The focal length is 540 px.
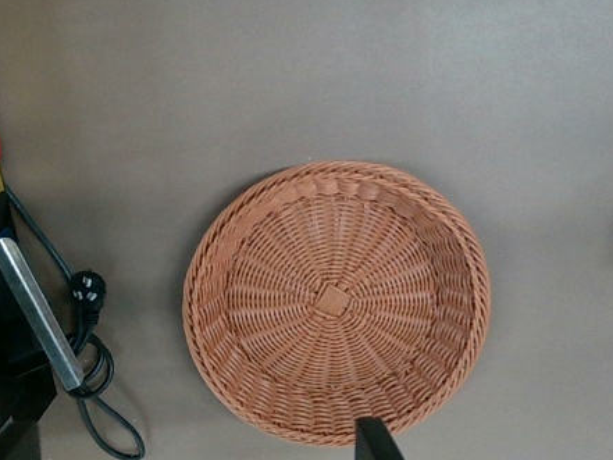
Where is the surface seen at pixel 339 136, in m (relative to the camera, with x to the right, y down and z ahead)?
(0.031, -0.090, 0.527)

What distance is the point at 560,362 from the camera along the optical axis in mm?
604

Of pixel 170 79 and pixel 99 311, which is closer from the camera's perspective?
pixel 170 79

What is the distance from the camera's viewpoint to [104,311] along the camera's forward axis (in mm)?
555

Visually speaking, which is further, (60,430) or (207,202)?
(60,430)

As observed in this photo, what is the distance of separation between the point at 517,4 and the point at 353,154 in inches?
7.81

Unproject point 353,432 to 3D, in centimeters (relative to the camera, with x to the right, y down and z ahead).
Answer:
(4.8, 20.9, 55.4)

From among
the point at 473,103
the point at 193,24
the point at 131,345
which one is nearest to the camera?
the point at 193,24

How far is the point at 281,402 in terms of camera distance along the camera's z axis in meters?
0.563

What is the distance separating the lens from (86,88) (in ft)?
1.642

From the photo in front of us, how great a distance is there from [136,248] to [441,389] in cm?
33.9

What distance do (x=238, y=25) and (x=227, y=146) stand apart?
11.1 centimetres

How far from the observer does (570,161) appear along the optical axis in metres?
0.550

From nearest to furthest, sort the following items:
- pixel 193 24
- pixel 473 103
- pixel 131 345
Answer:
1. pixel 193 24
2. pixel 473 103
3. pixel 131 345

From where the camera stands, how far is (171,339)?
22.33 inches

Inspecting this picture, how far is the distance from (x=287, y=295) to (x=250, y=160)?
0.465 feet

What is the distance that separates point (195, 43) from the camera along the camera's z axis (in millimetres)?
498

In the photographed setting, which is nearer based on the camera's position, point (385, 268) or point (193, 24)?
point (193, 24)

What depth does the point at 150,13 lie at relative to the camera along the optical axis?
489 millimetres

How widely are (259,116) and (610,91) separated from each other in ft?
1.099

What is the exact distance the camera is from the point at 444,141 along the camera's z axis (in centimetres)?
53.6

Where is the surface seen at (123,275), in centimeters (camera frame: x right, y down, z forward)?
(-19.1, 4.8, 54.7)

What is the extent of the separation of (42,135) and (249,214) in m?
0.217
